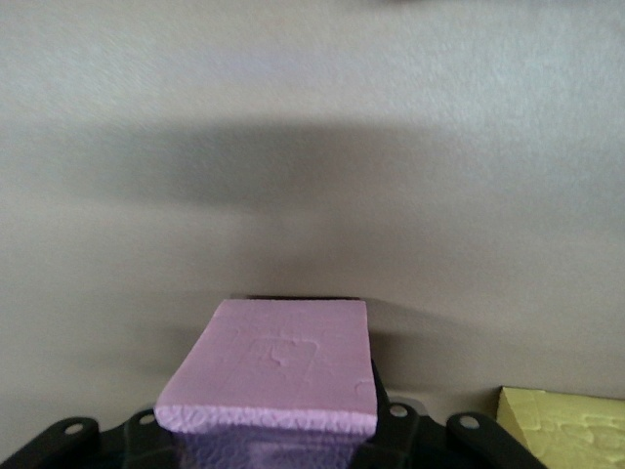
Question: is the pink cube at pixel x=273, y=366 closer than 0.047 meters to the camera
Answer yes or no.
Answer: no

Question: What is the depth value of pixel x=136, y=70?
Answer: Its depth is about 143 millimeters.

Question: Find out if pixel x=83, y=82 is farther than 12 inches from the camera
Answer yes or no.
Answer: no

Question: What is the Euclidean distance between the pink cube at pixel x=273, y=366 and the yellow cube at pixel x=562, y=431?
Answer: The distance is about 108 millimeters.

